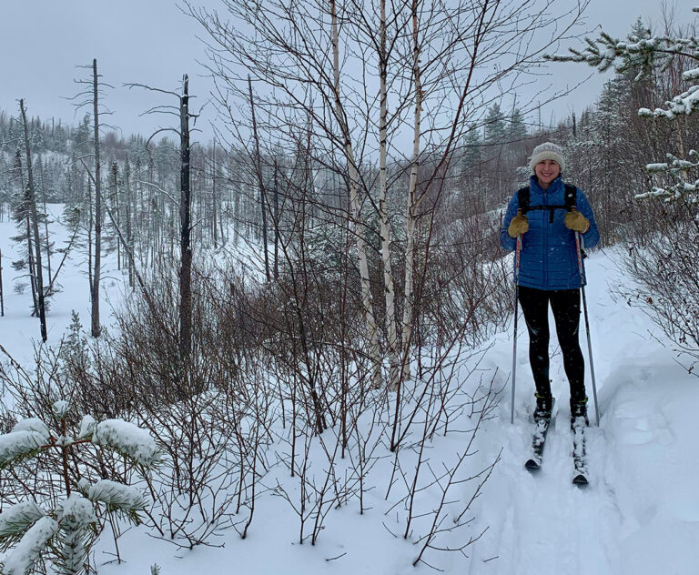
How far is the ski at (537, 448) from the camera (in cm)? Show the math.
Opposite edges: (544, 418), (531, 472)
True size ≈ 38.8 cm
Size in the image = sqrt((544 - 531)^2 + (472 - 418)^2) = 56 px
Focal length ≈ 400 px
Distance from the camera = focal length * true size / size in the image = 400 * 38.8 / 56 = 277.1 cm
